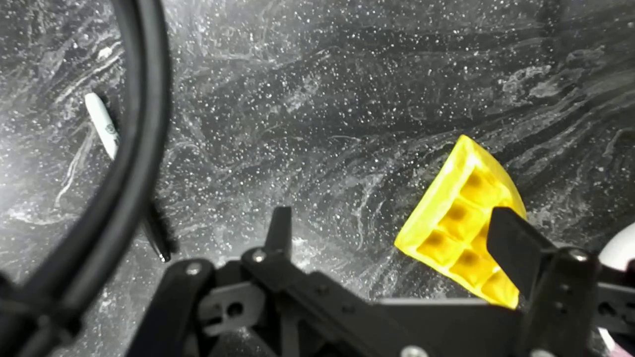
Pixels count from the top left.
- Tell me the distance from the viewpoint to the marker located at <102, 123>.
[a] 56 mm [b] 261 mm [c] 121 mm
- [b] 261 mm
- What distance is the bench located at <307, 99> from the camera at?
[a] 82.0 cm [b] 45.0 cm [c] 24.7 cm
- [c] 24.7 cm
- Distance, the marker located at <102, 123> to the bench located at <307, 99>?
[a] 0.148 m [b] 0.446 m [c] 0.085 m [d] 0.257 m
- [a] 0.148 m
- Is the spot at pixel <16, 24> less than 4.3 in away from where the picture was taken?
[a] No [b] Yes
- [a] No
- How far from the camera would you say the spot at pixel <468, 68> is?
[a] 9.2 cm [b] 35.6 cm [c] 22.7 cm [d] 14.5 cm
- [c] 22.7 cm
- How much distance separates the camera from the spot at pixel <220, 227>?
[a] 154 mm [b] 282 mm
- [b] 282 mm
